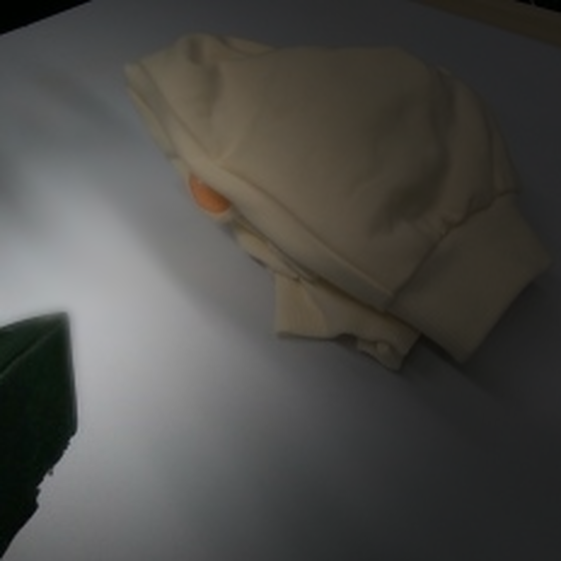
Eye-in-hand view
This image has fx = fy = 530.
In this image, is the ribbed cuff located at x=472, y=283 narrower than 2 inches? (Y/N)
Y
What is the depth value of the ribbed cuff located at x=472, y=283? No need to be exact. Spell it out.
eight inches
